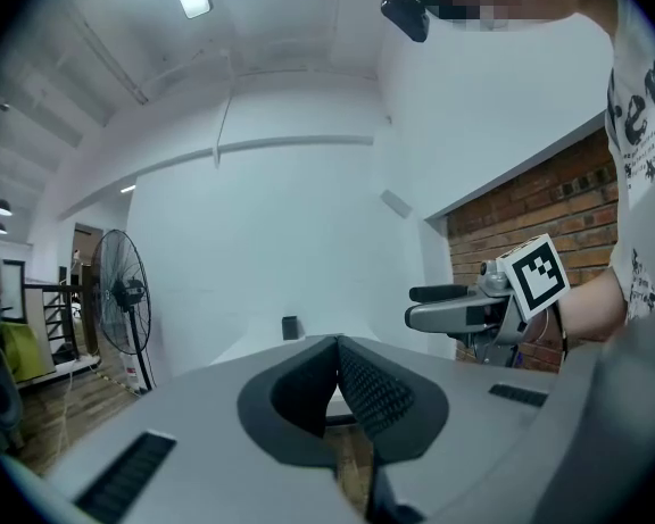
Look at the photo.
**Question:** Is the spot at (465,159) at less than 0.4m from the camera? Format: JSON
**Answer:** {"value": false}

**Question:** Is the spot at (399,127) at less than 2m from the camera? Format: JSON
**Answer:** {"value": true}

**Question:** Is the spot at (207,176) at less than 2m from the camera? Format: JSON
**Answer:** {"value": true}

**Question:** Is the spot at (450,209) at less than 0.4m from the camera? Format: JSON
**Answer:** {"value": false}

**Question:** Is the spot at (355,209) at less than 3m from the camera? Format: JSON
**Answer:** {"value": true}

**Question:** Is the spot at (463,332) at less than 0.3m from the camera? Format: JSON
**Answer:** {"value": true}

